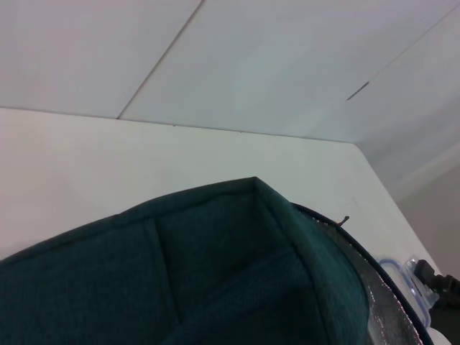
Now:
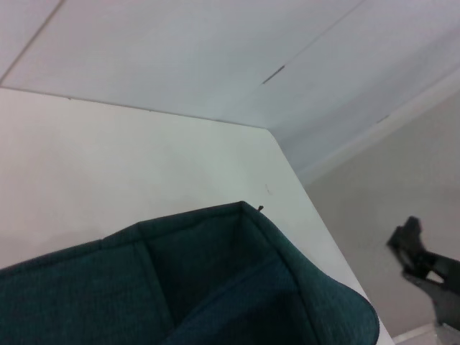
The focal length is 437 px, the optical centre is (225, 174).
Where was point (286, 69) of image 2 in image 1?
[370, 85]
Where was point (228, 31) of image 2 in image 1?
[311, 56]
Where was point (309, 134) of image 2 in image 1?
[398, 147]
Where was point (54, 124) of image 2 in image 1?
[163, 147]
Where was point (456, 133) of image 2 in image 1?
out of view
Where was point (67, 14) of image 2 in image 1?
[174, 55]
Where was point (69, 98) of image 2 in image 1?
[173, 125]
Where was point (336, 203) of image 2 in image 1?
[433, 219]
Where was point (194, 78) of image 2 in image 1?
[280, 100]
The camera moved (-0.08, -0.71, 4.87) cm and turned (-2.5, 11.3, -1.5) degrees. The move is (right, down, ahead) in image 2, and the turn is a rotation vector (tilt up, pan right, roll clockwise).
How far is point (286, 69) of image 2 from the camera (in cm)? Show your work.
Same point in image 1: (370, 85)
Lens distortion: small
Without the rotation = (370, 85) rotated by (2.5, -11.3, 1.5) degrees = (282, 72)
Parallax in x = 282 − 286 = -4 px, too small to triangulate
Estimated depth ≈ 68.3 cm
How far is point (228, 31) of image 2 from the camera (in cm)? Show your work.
Same point in image 1: (311, 56)
Lens distortion: small
Without the rotation = (311, 56) rotated by (2.5, -11.3, 1.5) degrees = (228, 39)
Parallax in y = 39 − 31 = 8 px, too small to triangulate
Estimated depth ≈ 51.3 cm
